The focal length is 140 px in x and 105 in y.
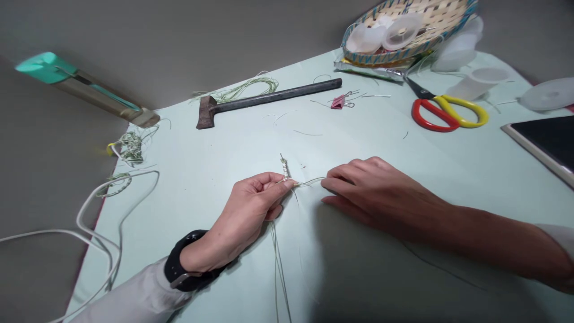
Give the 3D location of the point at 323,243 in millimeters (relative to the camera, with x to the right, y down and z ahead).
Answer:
(53, 135, 173)

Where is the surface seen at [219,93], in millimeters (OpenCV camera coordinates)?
(-158, -235, 370)

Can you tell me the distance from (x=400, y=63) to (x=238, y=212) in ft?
1.39

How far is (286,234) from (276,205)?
0.06 meters

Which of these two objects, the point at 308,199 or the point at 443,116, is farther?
the point at 443,116

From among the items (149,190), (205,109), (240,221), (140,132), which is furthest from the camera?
(140,132)

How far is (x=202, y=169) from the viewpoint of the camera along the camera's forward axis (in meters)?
0.27

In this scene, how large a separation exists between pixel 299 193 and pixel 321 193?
0.105 ft

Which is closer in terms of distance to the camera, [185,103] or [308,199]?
[308,199]

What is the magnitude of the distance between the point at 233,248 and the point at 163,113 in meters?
0.47

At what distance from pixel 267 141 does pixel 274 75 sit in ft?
0.83

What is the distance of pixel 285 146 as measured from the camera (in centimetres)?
25.5

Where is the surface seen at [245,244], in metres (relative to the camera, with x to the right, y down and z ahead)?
(-0.036, 0.116, 0.149)

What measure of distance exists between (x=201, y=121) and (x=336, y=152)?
0.30m

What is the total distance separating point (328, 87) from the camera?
0.29 meters

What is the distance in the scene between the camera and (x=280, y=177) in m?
0.20

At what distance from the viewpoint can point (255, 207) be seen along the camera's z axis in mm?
143

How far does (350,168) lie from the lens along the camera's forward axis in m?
0.16

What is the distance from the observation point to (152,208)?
9.89 inches

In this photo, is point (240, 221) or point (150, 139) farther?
point (150, 139)

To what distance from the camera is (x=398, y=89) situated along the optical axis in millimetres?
267

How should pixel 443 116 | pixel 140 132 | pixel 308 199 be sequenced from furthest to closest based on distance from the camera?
pixel 140 132 > pixel 443 116 > pixel 308 199

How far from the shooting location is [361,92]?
27.9 cm
